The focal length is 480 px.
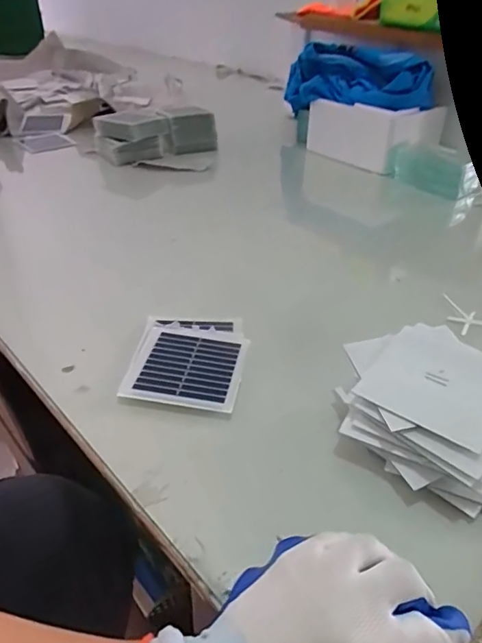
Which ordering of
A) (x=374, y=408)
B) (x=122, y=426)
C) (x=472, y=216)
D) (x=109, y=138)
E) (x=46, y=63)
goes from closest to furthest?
(x=374, y=408) → (x=122, y=426) → (x=109, y=138) → (x=472, y=216) → (x=46, y=63)

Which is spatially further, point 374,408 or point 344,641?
point 374,408

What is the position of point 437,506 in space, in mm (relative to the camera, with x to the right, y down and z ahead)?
(134, 126, 328)

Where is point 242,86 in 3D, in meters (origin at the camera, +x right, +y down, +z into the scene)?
(0.003, -0.790, 1.628)

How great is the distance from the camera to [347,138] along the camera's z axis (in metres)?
0.901

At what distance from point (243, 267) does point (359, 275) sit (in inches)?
11.91

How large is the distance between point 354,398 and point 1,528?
25.3 cm

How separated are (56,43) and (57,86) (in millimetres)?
158

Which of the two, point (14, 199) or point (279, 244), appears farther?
point (279, 244)

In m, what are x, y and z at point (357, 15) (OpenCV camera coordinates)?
(0.227, -0.598, 0.945)

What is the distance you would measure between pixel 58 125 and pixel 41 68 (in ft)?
1.873

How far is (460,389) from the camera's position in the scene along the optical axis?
0.340 metres

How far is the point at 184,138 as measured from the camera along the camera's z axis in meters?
0.915

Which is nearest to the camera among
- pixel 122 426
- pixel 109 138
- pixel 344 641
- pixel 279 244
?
pixel 344 641

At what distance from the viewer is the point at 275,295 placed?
4.120 ft

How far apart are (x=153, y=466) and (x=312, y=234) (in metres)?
0.884

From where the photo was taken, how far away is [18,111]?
106.3 centimetres

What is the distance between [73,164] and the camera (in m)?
1.020

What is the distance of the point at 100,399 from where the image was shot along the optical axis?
39.5 cm

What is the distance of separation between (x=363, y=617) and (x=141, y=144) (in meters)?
0.831

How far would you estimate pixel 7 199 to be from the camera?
1.062 metres

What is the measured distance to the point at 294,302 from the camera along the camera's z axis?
1240 mm
